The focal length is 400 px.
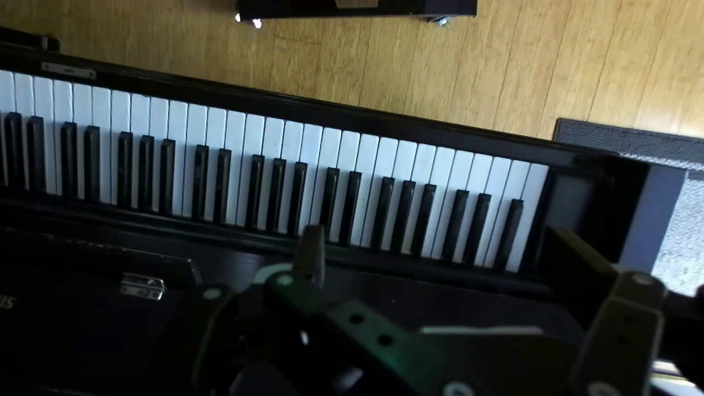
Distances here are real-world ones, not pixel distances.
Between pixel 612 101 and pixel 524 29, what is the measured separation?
33.9 centimetres

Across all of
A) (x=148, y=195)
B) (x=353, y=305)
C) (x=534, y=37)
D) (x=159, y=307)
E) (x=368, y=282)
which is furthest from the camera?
(x=534, y=37)

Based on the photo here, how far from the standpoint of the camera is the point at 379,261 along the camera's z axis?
51.1cm

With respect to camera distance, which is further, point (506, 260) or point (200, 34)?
point (200, 34)

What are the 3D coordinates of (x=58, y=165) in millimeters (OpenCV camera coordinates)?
(-377, -44, 516)

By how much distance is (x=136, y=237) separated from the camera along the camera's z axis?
45.7 cm

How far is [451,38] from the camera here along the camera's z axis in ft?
3.771

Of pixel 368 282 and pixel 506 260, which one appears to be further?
pixel 506 260

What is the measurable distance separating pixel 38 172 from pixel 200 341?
0.566m

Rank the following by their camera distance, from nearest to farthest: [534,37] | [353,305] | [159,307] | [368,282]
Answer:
[353,305] < [159,307] < [368,282] < [534,37]

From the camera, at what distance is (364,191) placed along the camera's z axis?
0.511 m

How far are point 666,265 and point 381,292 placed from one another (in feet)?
1.308

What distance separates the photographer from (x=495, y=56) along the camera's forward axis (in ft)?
3.801

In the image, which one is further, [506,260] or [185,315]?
[506,260]

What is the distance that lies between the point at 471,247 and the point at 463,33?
0.837 meters

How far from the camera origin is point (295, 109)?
50.3cm

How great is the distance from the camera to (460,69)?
1169 millimetres

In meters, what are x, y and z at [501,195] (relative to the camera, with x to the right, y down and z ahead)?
(0.185, -0.005, 0.506)

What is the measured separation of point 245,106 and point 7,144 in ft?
0.991

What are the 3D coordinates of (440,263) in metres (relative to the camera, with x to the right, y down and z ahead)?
(0.113, 0.083, 0.525)

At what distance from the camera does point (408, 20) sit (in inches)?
44.86

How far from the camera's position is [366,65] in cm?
117.2

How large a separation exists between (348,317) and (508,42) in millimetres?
1239
